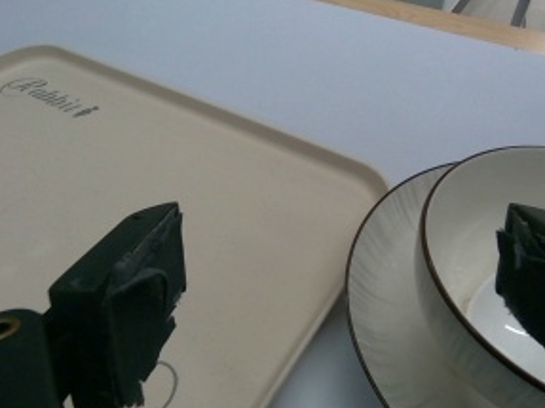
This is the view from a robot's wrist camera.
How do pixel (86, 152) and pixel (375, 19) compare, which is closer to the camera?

Pixel (86, 152)

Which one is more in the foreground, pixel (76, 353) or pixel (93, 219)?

Pixel (76, 353)

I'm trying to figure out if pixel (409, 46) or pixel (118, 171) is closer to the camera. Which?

Pixel (118, 171)

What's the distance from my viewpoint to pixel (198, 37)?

424 mm

